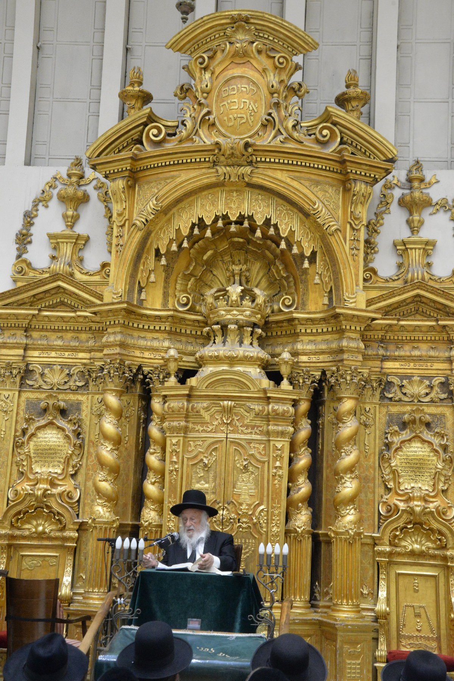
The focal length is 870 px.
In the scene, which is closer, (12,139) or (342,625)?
(342,625)

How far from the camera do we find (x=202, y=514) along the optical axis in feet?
27.5

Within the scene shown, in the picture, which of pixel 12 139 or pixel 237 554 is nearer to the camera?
pixel 237 554

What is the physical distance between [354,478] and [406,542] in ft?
3.40

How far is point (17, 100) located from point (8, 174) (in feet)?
3.63

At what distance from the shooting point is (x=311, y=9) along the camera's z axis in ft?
41.7

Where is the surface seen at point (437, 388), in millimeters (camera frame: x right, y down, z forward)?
(2671, 602, 11000)

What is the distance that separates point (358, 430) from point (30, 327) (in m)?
4.51

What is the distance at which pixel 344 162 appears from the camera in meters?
10.9

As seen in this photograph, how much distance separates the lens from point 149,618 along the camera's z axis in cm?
713

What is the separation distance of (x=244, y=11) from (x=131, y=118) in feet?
6.42

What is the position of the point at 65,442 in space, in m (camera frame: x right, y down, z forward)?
(-2.11, 1.33, 11.32)

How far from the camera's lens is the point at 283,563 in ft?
26.8

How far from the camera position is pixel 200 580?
23.3ft

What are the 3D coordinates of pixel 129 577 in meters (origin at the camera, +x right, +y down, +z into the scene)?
(-1.09, 2.63, 9.64)

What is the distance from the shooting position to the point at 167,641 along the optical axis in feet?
14.8

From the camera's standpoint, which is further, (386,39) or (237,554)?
(386,39)

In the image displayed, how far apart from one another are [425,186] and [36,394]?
234 inches

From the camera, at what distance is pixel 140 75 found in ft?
38.2

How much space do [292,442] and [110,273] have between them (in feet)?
10.4

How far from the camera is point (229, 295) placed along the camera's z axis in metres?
11.1
